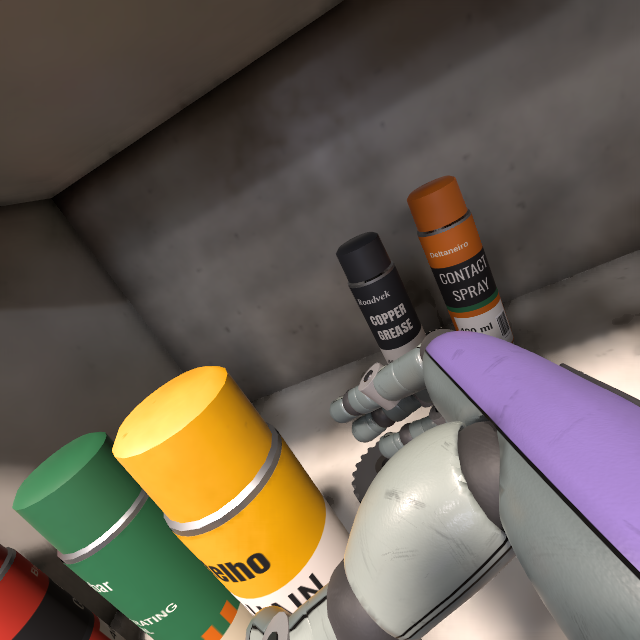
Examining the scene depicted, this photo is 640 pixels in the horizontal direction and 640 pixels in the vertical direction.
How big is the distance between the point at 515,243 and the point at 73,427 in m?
0.625

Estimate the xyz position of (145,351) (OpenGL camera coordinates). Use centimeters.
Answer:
(-28.4, -5.1, -59.5)

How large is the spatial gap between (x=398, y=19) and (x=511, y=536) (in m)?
0.531

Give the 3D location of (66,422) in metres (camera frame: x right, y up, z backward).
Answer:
(-0.300, -0.121, -0.434)

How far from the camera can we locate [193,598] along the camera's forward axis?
0.773 ft

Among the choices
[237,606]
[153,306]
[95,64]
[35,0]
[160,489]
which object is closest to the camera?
[160,489]

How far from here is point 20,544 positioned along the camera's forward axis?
34.8 centimetres

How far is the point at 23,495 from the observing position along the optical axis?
0.199 metres

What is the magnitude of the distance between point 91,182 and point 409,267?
18.90 inches

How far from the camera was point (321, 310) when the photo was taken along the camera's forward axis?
587 mm

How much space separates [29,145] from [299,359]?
438 millimetres

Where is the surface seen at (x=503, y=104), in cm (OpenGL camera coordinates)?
(22.6, 26.5, -45.1)

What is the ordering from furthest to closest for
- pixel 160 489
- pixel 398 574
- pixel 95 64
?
pixel 95 64 > pixel 160 489 > pixel 398 574

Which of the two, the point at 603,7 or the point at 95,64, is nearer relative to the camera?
the point at 95,64

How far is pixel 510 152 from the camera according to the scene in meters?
0.472

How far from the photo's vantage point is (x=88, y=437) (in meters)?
0.230

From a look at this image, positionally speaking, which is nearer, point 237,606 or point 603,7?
point 237,606

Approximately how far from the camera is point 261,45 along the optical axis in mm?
416

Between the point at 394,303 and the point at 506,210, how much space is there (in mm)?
220

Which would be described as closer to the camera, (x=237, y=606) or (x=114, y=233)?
(x=237, y=606)

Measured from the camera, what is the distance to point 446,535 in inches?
2.79

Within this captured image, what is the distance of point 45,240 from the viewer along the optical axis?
507 mm

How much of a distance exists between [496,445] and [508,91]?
0.517 m
